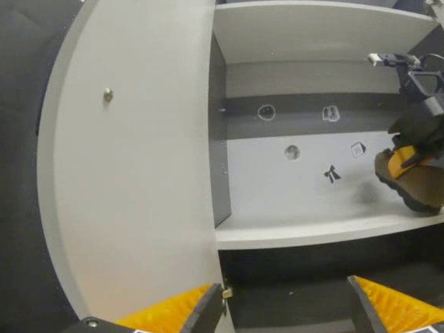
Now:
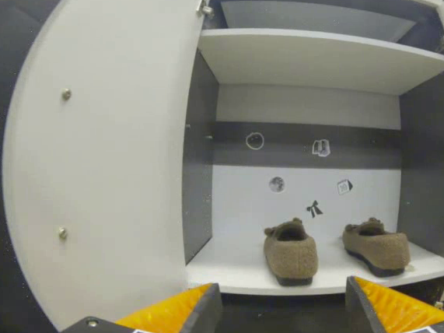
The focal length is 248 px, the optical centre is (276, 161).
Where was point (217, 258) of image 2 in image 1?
[242, 231]
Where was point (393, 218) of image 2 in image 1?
hidden
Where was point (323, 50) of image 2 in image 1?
[323, 18]
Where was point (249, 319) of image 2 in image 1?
[281, 296]
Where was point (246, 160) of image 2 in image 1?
[259, 132]
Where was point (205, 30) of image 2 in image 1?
[217, 6]
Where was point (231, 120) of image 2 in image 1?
[241, 95]
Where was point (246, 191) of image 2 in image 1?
[262, 162]
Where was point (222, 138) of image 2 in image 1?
[235, 113]
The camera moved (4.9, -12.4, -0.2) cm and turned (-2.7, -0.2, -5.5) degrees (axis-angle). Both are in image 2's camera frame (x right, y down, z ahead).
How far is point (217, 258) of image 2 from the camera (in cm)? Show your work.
Match in image 1: (242, 231)
Lens distortion: too large to triangulate
Estimated depth ~ 50.6 cm
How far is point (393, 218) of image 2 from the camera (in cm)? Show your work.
Match in image 1: hidden, so can't triangulate
Estimated depth ~ 66.5 cm
